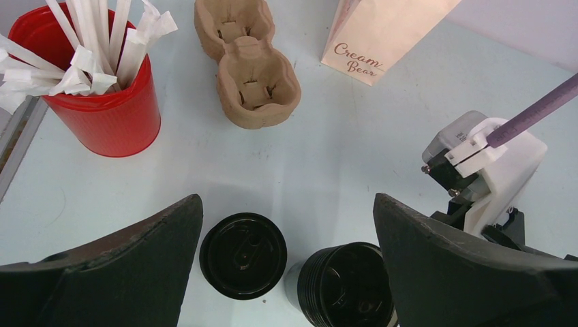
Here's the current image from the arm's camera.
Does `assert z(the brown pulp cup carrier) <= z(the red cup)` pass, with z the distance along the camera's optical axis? no
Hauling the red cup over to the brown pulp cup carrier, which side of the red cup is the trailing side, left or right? left
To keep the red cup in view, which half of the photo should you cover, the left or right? right
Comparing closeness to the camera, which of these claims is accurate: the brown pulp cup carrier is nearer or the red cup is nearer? the red cup is nearer
